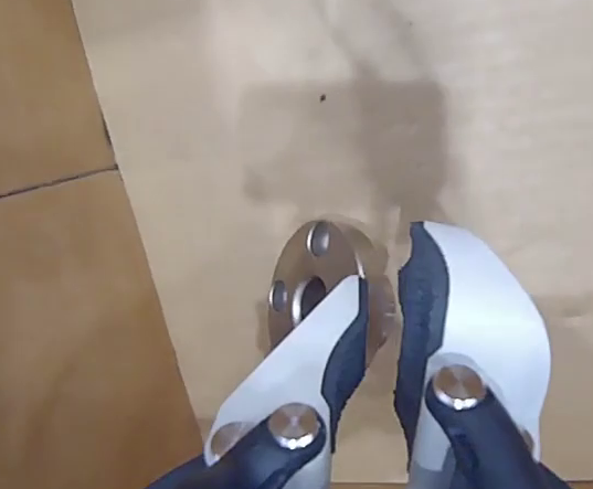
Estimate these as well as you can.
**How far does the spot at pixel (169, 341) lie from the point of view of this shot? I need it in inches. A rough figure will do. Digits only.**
9

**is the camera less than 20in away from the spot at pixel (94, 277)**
Yes

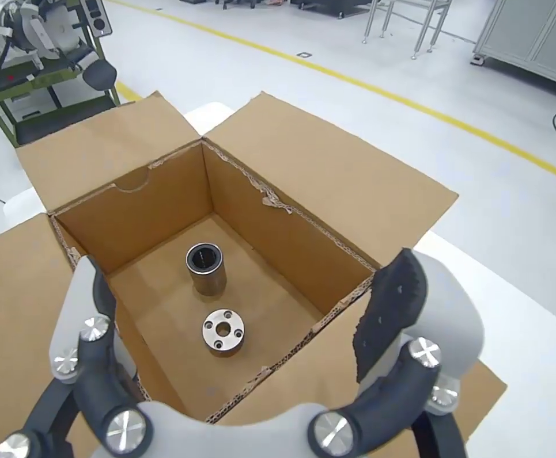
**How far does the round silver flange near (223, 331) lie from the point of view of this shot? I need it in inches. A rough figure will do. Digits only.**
14

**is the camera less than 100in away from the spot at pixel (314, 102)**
Yes

